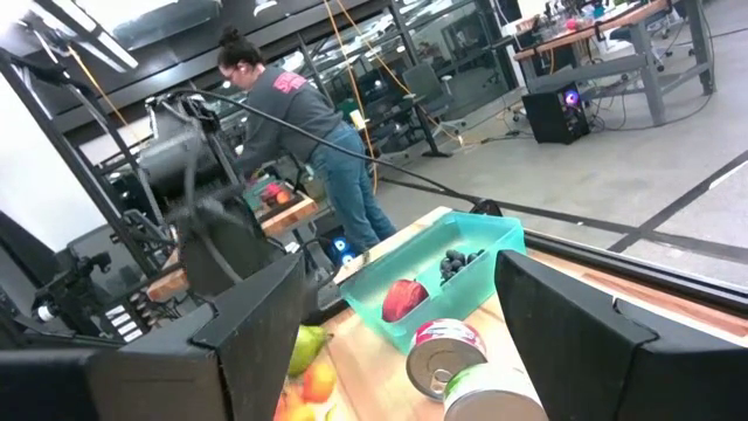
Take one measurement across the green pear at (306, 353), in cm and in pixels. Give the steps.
True size ≈ 7.0 cm
Endpoints: (300, 374), (314, 327)
Size in pixels = √((314 − 300)² + (374 − 327)²) = 49 px
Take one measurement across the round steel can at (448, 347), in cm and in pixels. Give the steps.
True size ≈ 8.6 cm
Endpoints: (411, 380), (472, 327)
Size in pixels = √((472 − 411)² + (380 − 327)²) = 81 px
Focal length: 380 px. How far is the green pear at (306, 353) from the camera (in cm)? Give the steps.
Distance from the camera = focal length × true size / size in pixels = 380 × 7.0 / 49 = 54.3 cm
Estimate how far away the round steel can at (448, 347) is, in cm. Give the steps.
Distance from the camera = focal length × true size / size in pixels = 380 × 8.6 / 81 = 40.3 cm
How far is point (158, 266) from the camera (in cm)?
175.2
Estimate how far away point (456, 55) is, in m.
5.056
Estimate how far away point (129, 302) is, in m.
1.646
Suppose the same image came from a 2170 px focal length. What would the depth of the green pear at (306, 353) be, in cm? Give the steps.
Distance from the camera = focal length × true size / size in pixels = 2170 × 7.0 / 49 = 310.0 cm
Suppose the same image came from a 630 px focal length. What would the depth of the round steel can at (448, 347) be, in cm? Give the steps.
Distance from the camera = focal length × true size / size in pixels = 630 × 8.6 / 81 = 66.9 cm
